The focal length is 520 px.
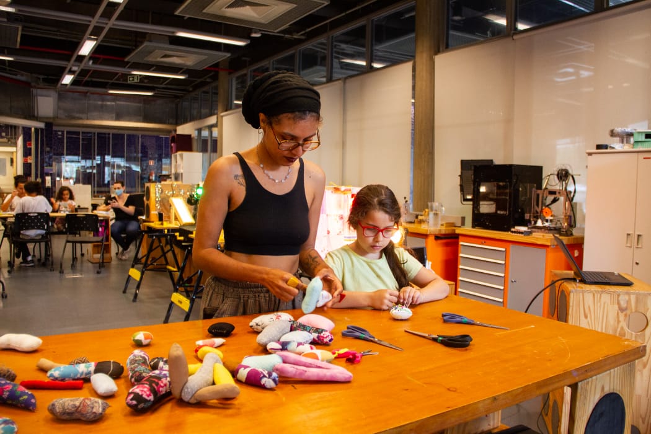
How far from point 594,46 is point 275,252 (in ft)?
14.4

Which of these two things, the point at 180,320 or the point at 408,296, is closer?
the point at 408,296

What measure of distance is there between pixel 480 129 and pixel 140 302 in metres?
4.28

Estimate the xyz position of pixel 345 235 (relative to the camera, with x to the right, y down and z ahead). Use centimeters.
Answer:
(14, 13, 365)

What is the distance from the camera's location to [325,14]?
8289mm

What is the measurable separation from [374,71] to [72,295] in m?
4.92

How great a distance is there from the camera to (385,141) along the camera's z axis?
24.1 ft

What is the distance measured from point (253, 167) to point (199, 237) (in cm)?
29

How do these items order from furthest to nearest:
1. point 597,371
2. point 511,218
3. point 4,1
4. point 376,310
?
point 4,1
point 511,218
point 376,310
point 597,371

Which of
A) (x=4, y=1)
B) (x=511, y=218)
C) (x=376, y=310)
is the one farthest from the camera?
(x=4, y=1)

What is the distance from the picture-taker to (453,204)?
6363 millimetres

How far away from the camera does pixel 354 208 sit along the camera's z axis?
2170mm

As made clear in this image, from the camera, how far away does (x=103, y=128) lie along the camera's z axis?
15.8 m

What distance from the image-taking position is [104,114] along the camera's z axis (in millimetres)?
15734

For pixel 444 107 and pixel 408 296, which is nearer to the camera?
pixel 408 296

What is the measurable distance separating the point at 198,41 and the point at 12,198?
14.8 feet

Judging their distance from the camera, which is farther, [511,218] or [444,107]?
[444,107]

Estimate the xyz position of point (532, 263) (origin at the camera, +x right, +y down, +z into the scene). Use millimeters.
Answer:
(1805, 403, 4555)

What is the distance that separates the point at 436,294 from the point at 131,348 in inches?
45.1

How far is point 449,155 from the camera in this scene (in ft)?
20.9

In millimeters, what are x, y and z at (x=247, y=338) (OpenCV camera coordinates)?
(-217, 336, 1446)

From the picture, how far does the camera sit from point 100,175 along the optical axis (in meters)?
16.5

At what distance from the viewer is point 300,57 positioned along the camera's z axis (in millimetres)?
9633
